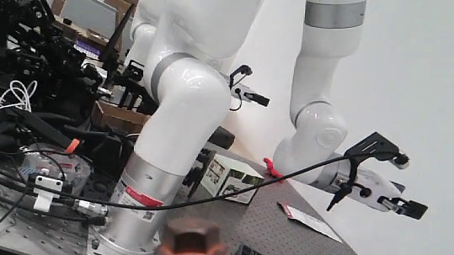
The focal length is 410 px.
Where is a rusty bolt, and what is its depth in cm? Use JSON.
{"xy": [190, 240], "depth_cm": 10.7}
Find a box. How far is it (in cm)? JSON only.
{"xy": [228, 176], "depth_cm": 112.9}
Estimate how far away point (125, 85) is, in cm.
138.5
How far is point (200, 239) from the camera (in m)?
0.107
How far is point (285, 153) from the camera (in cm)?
76.0
